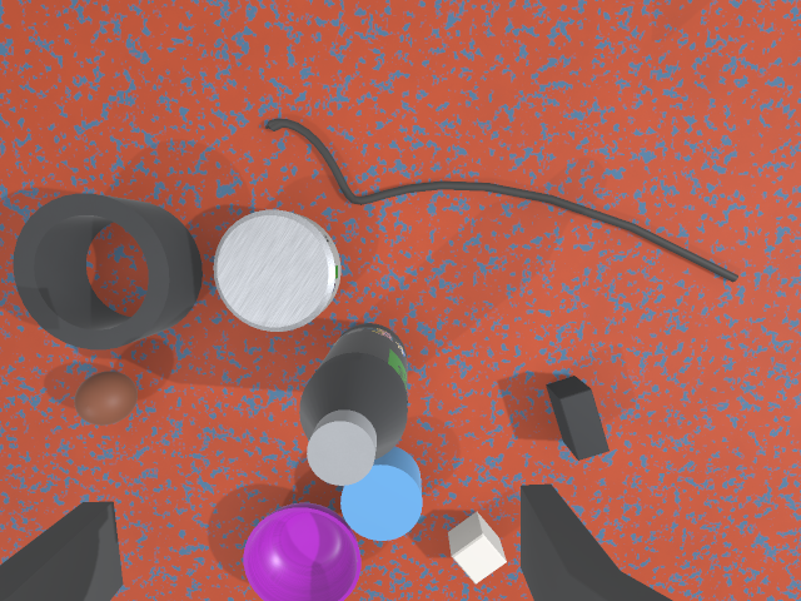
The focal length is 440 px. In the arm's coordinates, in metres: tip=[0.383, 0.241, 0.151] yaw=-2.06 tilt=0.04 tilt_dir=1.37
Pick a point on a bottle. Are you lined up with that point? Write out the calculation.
Bottle: pixel (356, 403)
Where the gripper would land: (363, 389)
Gap right in the image ≈ -0.002 m
Gap up in the image ≈ -0.005 m
Image right, in the arm's axes = (cos(yaw), sin(yaw)) = (cos(-2.06), sin(-2.06)) = (-0.470, -0.883)
Image up, in the arm's axes = (-sin(yaw), cos(yaw)) = (0.883, -0.470)
Move = gap right × image right + gap up × image up = -0.002 × (-0.470, -0.883) + (-0.005) × (0.883, -0.470) = (-0.003, 0.004) m
Goal = tip + move = (0.383, 0.241) + (-0.003, 0.004) = (0.380, 0.245) m
Length of the move = √((-0.003)² + 0.004²) = 0.005 m
Lined up (within 0.02 m)? 0.005 < 0.02, so yes
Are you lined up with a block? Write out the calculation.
Block: pixel (577, 417)
Where the gripper would land: (363, 389)
Gap right in the image ≈ 0.143 m
Gap up in the image ≈ -0.056 m
Image right, in the arm's axes = (cos(yaw), sin(yaw)) = (cos(-2.06), sin(-2.06)) = (-0.470, -0.883)
Image up, in the arm's axes = (-sin(yaw), cos(yaw)) = (0.883, -0.470)
Move = gap right × image right + gap up × image up = 0.143 × (-0.470, -0.883) + (-0.056) × (0.883, -0.470) = (-0.117, -0.100) m
Goal = tip + move = (0.383, 0.241) + (-0.117, -0.100) = (0.266, 0.141) m
Length of the move = √((-0.117)² + (-0.100)²) = 0.154 m
Lined up (within 0.02 m)? 0.154 ≥ 0.02, so no
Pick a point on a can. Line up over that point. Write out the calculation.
Can: pixel (277, 269)
Where the gripper would land: (363, 389)
Gap right in the image ≈ -0.065 m
Gap up in the image ≈ 0.056 m
Image right, in the arm's axes = (cos(yaw), sin(yaw)) = (cos(-2.06), sin(-2.06)) = (-0.470, -0.883)
Image up, in the arm's axes = (-sin(yaw), cos(yaw)) = (0.883, -0.470)
Move = gap right × image right + gap up × image up = -0.065 × (-0.470, -0.883) + 0.056 × (0.883, -0.470) = (0.080, 0.031) m
Goal = tip + move = (0.383, 0.241) + (0.080, 0.031) = (0.463, 0.272) m
Length of the move = √(0.080² + 0.031²) = 0.086 m
Lined up before moving (within 0.02 m)? 0.086 ≥ 0.02, so no
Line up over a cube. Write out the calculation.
Cube: pixel (476, 547)
Where the gripper would land: (363, 389)
Gap right in the image ≈ 0.071 m
Gap up in the image ≈ -0.158 m
Image right, in the arm's axes = (cos(yaw), sin(yaw)) = (cos(-2.06), sin(-2.06)) = (-0.470, -0.883)
Image up, in the arm's axes = (-sin(yaw), cos(yaw)) = (0.883, -0.470)
Move = gap right × image right + gap up × image up = 0.071 × (-0.470, -0.883) + (-0.158) × (0.883, -0.470) = (-0.173, 0.012) m
Goal = tip + move = (0.383, 0.241) + (-0.173, 0.012) = (0.210, 0.253) m
Length of the move = √((-0.173)² + 0.012²) = 0.173 m
Lined up before moving (within 0.02 m)? 0.173 ≥ 0.02, so no
